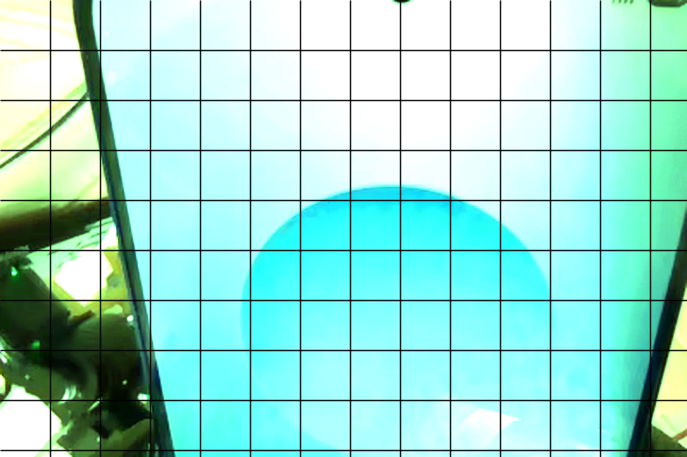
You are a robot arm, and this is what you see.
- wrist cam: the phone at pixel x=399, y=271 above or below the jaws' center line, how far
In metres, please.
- You need 0.037 meters up.
